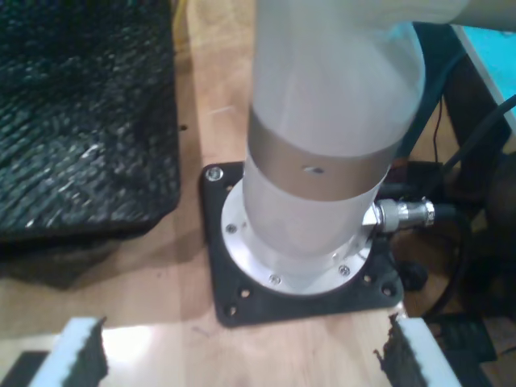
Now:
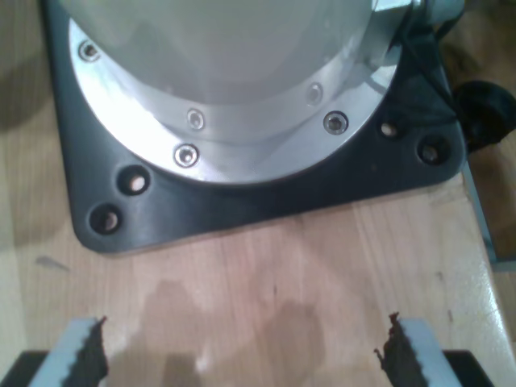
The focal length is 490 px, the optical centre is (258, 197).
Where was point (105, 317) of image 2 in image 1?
[227, 359]
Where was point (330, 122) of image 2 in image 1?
[341, 270]
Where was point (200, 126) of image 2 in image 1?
[283, 266]
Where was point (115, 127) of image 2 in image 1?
[242, 264]
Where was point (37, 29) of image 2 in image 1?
[197, 217]
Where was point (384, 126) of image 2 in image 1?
[365, 277]
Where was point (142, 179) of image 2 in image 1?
[248, 291]
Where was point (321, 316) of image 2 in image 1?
[336, 367]
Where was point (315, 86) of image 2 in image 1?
[335, 254]
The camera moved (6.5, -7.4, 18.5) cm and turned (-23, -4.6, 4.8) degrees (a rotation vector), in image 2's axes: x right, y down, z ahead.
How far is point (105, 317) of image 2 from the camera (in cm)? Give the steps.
Match in image 1: (227, 359)
Lens distortion: small
With the camera's turn undone = (227, 359) rotated by (23, 4.6, -4.8) degrees = (272, 157)
Disparity in x = 272 - 105 = 167 px
Pixels from centre = 272 - 258 = 14 px
Depth = (focal length * move right - pixels from centre * move ahead) / disparity = (490 * 6.5 - 14 * 18.5) / 167 = (3185 - 259) / 167 = 2926 / 167 = 17.5 cm
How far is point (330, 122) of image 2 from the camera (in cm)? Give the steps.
Match in image 1: (341, 270)
Lens distortion: small
With the camera's turn undone = (341, 270) rotated by (23, 4.6, -4.8) degrees = (383, 60)
Disparity in y = 60 - 122 = -62 px
Pixels from centre = 60 - 197 = -137 px
Depth = (focal length * move down - pixels from centre * move ahead) / disparity = (490 * (-7.4) - (-137) * 18.5) / (-62) = (-3626 - (-2534.5)) / (-62) = -1091.5 / (-62) = 17.6 cm
